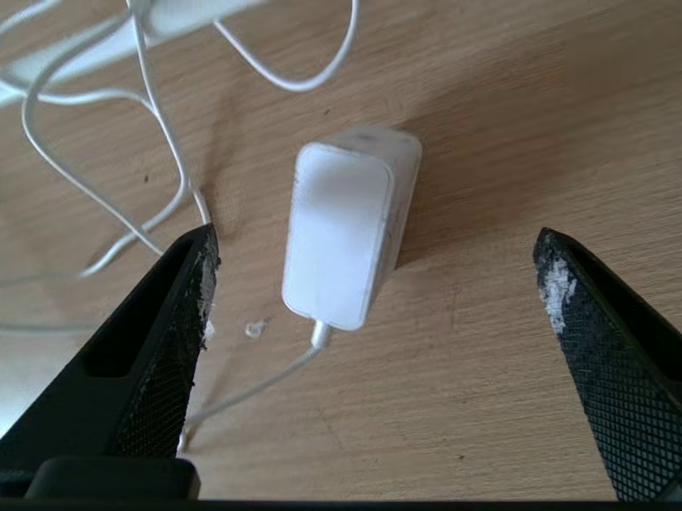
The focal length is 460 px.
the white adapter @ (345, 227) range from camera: 13 cm
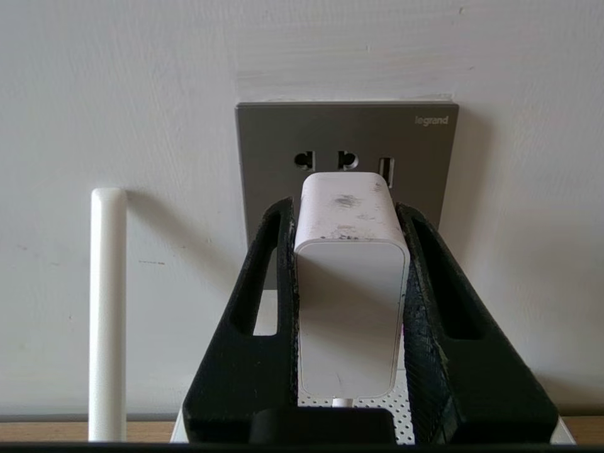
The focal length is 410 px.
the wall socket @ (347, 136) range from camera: 16 cm
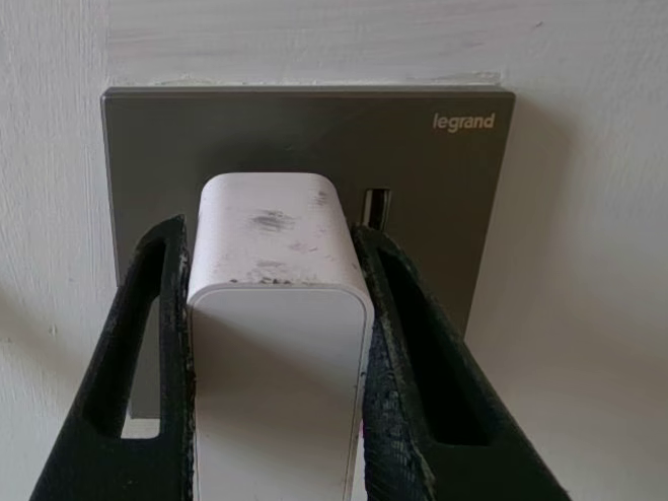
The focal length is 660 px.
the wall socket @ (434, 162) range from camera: 15 cm
